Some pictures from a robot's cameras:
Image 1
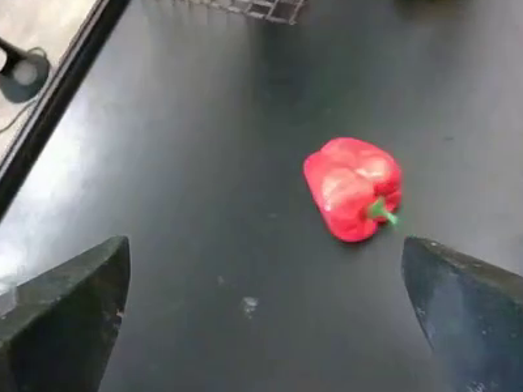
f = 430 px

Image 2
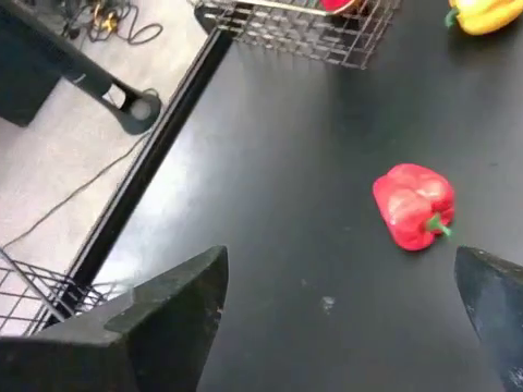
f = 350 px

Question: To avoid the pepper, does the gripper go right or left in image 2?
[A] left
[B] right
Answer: A

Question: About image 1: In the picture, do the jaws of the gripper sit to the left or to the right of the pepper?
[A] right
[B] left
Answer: B

